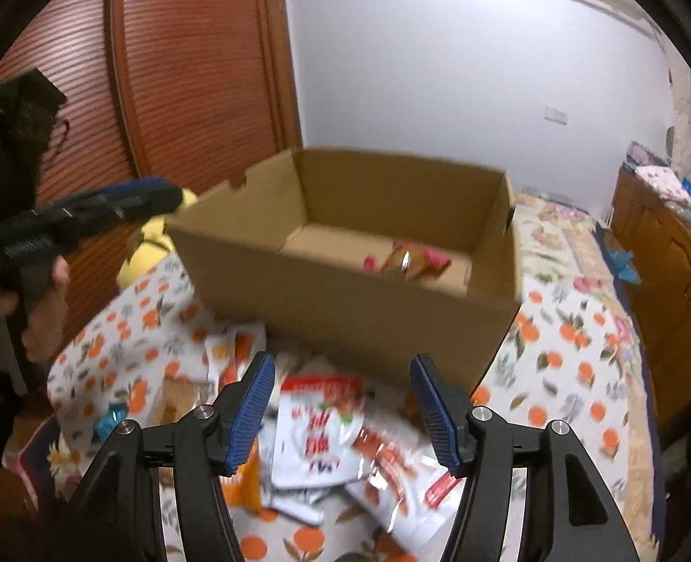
**What's the distance to the spot at x=334, y=501 from the camera position (centimeters)? Digits only.**
15.6

**What's the distance to the spot at x=349, y=123 from the camera position (centimeters)? Digits only.**
196.4

**What's the distance to the spot at x=120, y=359 from the camera position (centimeters)? Digits only.**
25.6

**What's the distance to the spot at x=312, y=109 from the camera position (centimeters)? Digits only.**
199.0

**What's the distance to the spot at x=436, y=169 from the camera position (centimeters)? Digits only.**
32.0

**What's the distance to the spot at x=323, y=43 from the camera position (centimeters)? Digits only.**
156.4

**Can you tell how far the spot at x=502, y=408 is from the camera (centimeters)? Digits only.**
19.7

